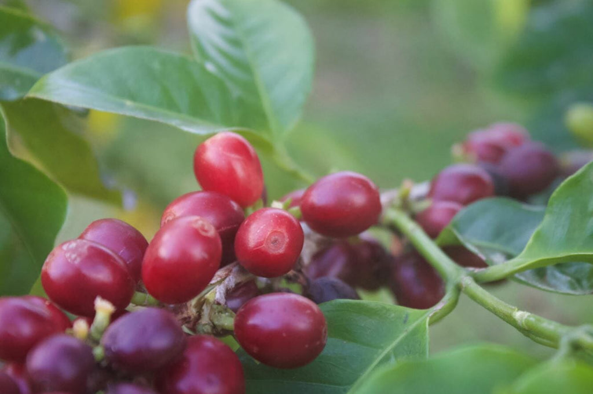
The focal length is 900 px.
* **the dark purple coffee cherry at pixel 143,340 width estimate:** 1.2 centimeters
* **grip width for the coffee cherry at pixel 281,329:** 1.2 centimeters
